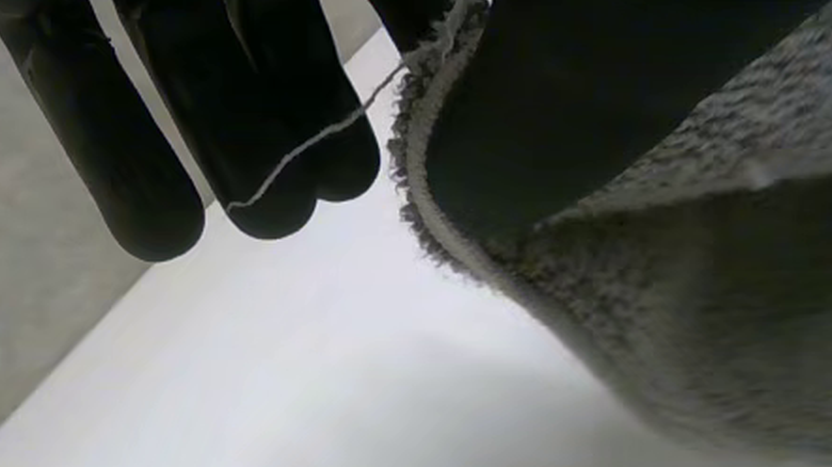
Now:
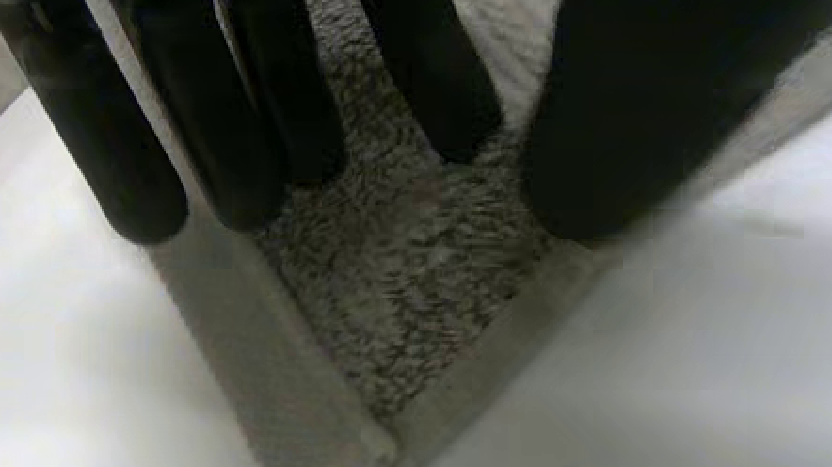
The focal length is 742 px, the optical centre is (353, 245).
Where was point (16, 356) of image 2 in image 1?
out of view
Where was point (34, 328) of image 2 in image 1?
out of view
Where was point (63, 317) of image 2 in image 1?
out of view
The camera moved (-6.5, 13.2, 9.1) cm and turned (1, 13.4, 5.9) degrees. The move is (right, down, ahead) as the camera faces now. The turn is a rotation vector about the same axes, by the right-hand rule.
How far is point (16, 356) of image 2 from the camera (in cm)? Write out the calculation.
In image 1: out of view, so can't triangulate
Depth ≈ 21.1 cm
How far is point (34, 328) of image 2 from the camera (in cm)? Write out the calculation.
In image 1: out of view, so can't triangulate
Depth ≈ 21.6 cm
